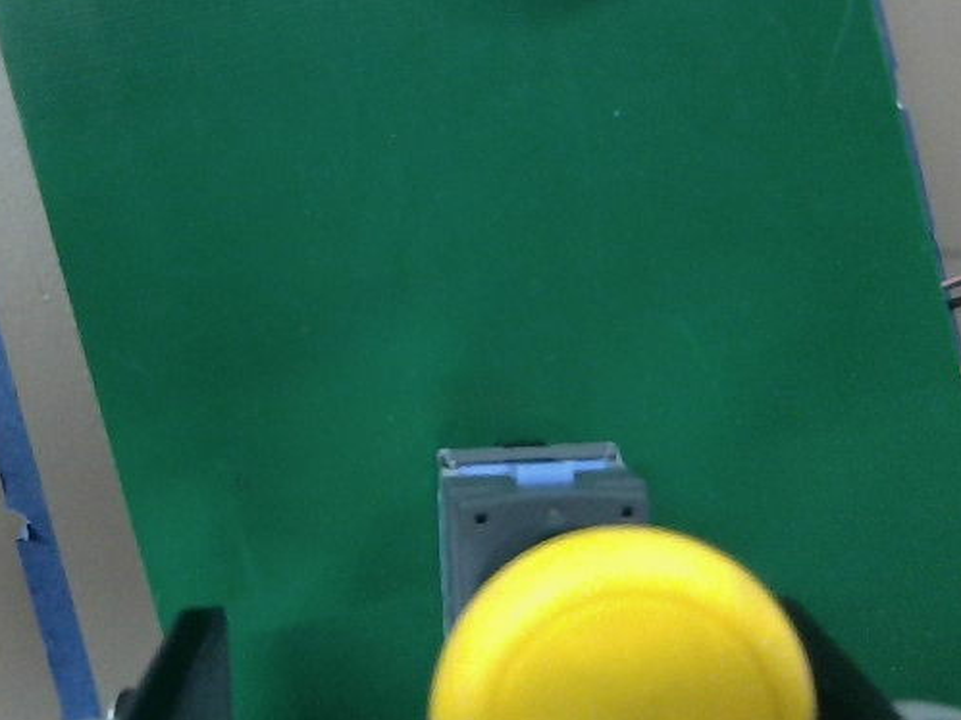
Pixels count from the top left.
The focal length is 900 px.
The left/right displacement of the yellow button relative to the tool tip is 1.2 centimeters to the right.
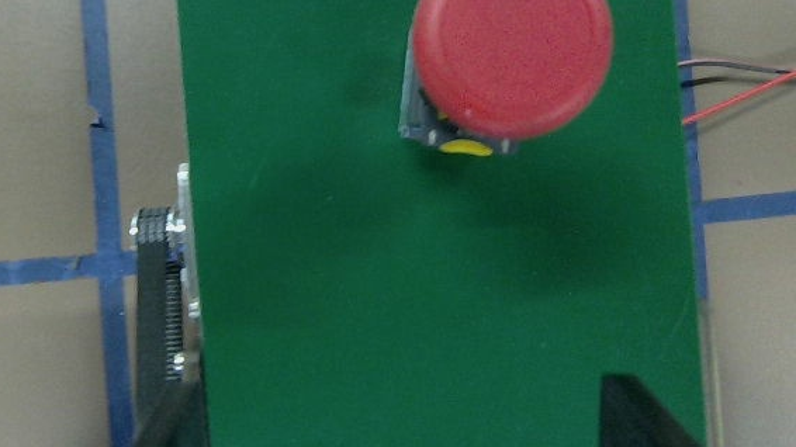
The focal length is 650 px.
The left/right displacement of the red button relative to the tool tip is 2.1 centimeters to the right.
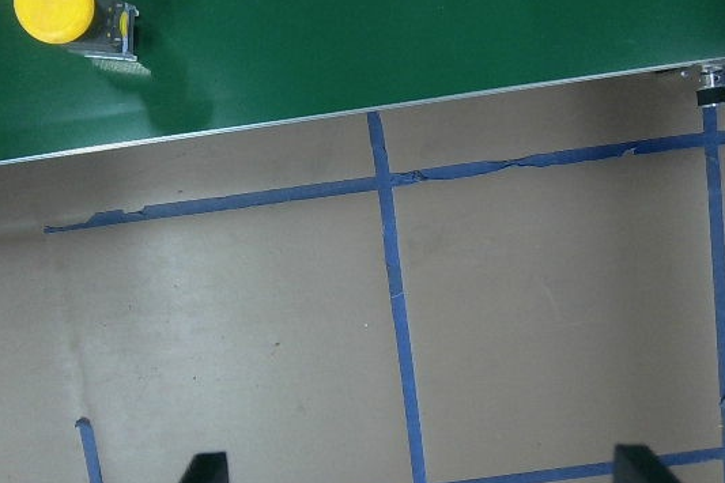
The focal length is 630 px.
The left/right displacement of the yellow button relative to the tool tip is 16.4 centimeters to the left.
